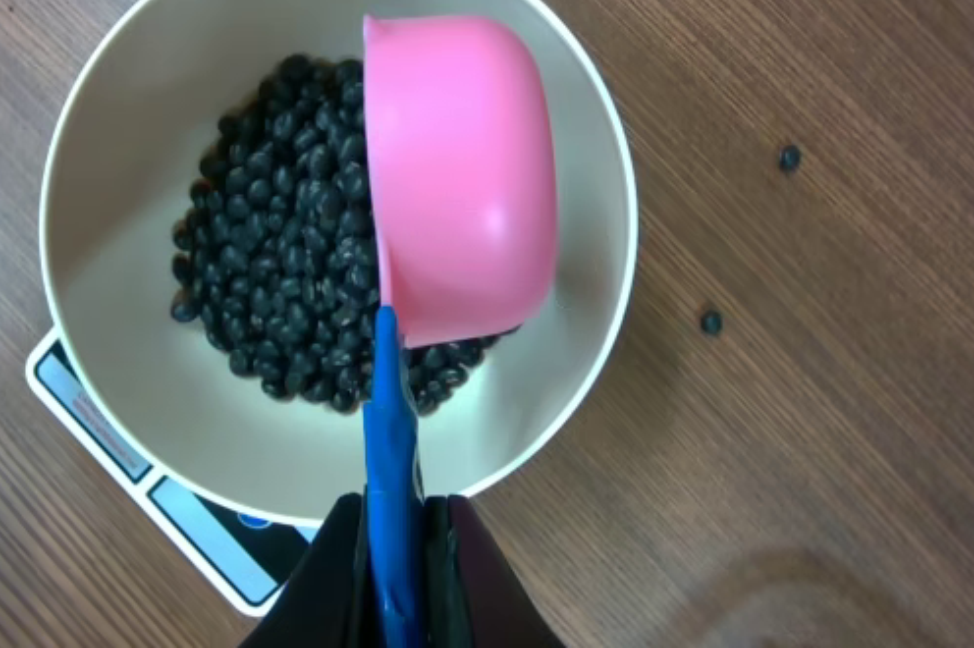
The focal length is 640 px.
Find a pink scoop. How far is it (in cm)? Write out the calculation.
Location: (460, 144)
Endpoints: (371, 183), (552, 166)
Apparent size = √((552 − 371)² + (183 − 166)²) = 182 px
Real size ≈ 3.8 cm
Distance = focal length × real size / apparent size = 640 × 3.8 / 182 = 13.4 cm
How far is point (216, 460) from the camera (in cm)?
19.0
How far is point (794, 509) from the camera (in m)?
0.27
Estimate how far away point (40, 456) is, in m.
0.29
